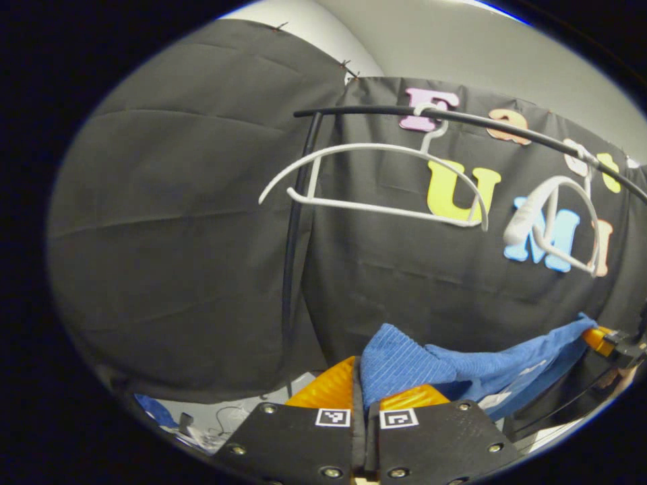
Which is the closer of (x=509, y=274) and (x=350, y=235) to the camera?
(x=509, y=274)

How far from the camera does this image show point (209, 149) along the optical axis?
0.633 meters

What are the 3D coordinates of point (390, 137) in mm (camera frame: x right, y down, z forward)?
(321, -624, 957)

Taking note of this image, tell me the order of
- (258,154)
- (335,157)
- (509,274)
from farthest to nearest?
(335,157) > (258,154) > (509,274)

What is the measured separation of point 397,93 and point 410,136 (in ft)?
1.239

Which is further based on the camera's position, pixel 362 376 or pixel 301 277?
pixel 301 277

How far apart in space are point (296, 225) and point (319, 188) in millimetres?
747

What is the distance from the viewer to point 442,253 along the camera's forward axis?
2.476ft

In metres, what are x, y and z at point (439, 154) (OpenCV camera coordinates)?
(0.530, -0.486, 0.835)

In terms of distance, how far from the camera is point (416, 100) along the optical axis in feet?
2.855

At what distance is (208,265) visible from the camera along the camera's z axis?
0.740 metres

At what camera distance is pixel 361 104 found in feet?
3.350

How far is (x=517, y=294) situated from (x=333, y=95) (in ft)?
4.956

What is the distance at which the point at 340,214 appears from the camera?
1.008 metres

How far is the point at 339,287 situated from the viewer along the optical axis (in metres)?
1.012

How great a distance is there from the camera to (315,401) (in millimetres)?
76

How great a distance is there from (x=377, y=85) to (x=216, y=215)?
1230 millimetres
